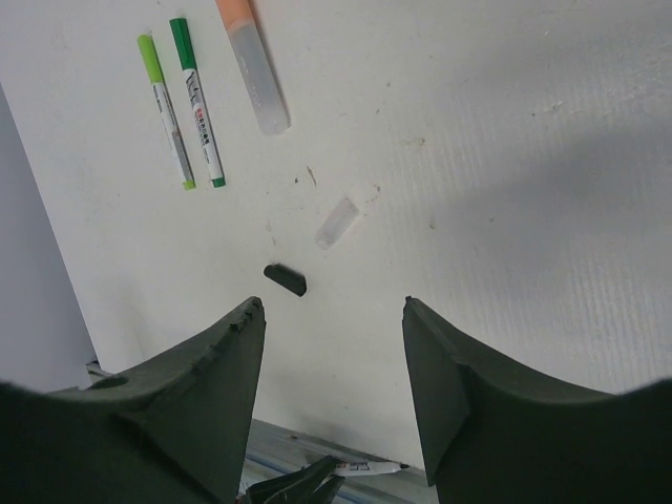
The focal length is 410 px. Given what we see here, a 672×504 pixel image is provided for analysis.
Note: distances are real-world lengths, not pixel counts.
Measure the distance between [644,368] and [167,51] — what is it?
41.7 cm

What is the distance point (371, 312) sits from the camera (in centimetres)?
29.7

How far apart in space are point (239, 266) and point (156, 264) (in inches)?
6.28

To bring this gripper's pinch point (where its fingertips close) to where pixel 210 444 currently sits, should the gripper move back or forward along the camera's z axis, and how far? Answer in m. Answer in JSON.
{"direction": "back", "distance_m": 0.066}

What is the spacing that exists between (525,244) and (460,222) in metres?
0.037

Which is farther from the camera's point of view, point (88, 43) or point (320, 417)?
point (88, 43)

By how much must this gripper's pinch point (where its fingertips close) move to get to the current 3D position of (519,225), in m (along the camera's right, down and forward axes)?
(0.098, -0.033, 0.067)

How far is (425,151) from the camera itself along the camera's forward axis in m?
0.237

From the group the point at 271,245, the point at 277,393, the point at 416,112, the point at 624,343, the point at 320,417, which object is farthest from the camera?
the point at 277,393

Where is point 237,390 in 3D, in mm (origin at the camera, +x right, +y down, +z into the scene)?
(-26, 35, 105)

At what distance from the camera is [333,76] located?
0.858 feet

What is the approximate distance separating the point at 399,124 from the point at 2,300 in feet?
2.540

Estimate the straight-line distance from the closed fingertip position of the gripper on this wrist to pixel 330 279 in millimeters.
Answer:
165

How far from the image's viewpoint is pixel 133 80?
1.333 feet

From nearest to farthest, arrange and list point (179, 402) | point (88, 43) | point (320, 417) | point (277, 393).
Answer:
1. point (179, 402)
2. point (320, 417)
3. point (277, 393)
4. point (88, 43)

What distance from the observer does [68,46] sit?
47.3 cm

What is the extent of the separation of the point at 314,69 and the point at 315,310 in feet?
0.589

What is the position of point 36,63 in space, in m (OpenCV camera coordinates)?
(-0.404, -0.257, 0.543)

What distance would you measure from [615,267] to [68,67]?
59.1 cm

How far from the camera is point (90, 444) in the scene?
0.049 m

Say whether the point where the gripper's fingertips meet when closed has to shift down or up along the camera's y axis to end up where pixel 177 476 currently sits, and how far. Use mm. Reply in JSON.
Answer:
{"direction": "down", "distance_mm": 20}

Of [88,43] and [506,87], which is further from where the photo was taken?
[88,43]

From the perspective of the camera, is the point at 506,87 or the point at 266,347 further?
the point at 266,347

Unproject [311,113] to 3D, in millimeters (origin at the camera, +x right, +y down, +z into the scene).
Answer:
(-18, -97, 281)

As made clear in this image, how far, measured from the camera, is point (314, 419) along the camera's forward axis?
1.235ft

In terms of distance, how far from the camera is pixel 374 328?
0.299 meters

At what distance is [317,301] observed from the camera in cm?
32.9
